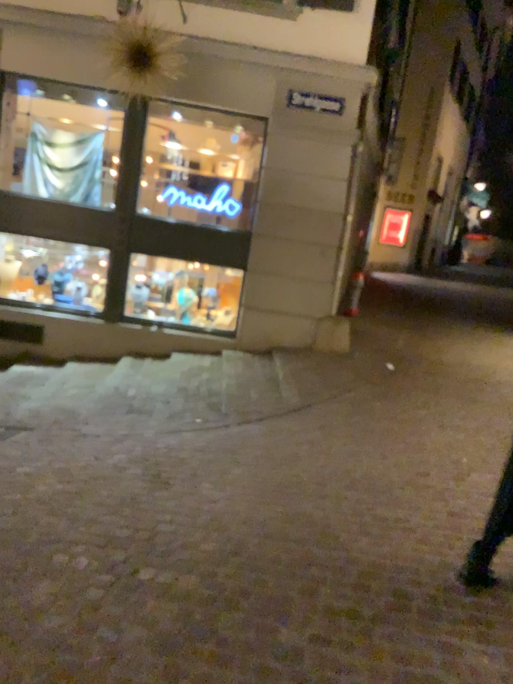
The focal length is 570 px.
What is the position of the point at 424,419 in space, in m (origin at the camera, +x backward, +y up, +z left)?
(-4.99, -0.74, -1.47)

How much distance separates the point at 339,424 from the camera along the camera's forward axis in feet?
16.0

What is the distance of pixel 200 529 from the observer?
115 inches

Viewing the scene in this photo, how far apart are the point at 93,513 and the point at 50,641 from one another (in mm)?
1061

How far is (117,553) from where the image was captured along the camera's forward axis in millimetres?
2645

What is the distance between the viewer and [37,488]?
338 cm

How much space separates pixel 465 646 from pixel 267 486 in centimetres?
162

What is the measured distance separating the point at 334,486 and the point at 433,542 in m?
0.82

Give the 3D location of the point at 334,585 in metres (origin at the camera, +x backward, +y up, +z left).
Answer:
(-2.44, -1.07, -0.33)

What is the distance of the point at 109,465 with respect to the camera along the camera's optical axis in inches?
152

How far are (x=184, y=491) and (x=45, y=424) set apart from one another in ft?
6.32

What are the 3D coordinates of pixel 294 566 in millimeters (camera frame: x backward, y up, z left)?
(-2586, -1044, -173)

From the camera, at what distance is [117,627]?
2107 millimetres

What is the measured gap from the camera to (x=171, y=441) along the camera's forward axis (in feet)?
14.5

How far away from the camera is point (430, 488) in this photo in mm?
3549

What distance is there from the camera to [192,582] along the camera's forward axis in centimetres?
242

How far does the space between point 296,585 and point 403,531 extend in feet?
2.64
